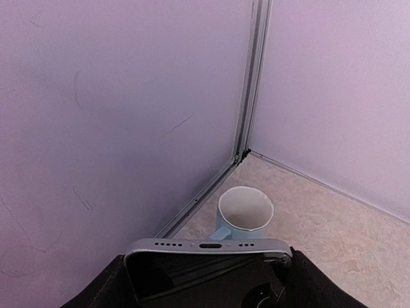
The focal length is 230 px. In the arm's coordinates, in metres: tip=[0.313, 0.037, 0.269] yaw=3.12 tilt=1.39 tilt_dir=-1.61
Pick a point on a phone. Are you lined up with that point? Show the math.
Phone: at (205, 273)
Going straight down, the gripper lands at: (208, 266)
Error right in the picture ~ -0.003 m
Error up in the picture ~ -0.010 m
Picture right, in the arm's axes = (cos(yaw), sin(yaw)) = (cos(3.12), sin(3.12)) = (-1.000, 0.022)
Picture up, in the arm's axes = (-sin(yaw), cos(yaw)) = (-0.022, -1.000)
Move = error right * picture right + error up * picture up = -0.003 * (-1.000, 0.022) + (-0.010) * (-0.022, -1.000) = (0.003, 0.010) m
Target = tip + move = (0.313, 0.037) + (0.003, 0.010) = (0.316, 0.047) m
Distance to move = sqrt(0.003**2 + 0.010**2) = 0.010 m
Lined up (within 0.02 m)? 0.010 < 0.02, so yes
